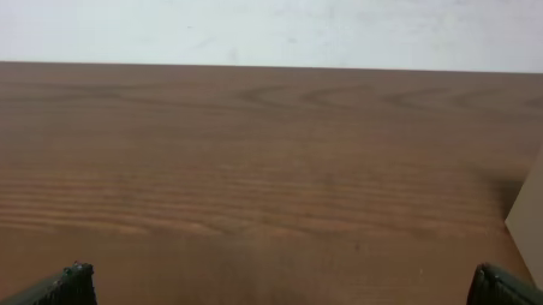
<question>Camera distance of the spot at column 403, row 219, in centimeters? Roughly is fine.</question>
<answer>34 cm</answer>
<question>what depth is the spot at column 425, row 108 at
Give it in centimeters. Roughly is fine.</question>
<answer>51 cm</answer>
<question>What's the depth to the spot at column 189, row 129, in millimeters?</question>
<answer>462 mm</answer>
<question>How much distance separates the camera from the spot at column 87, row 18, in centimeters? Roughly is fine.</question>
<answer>58 cm</answer>
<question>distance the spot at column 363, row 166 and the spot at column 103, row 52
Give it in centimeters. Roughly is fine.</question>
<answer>44 cm</answer>
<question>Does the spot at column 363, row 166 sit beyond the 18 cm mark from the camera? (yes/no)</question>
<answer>yes</answer>
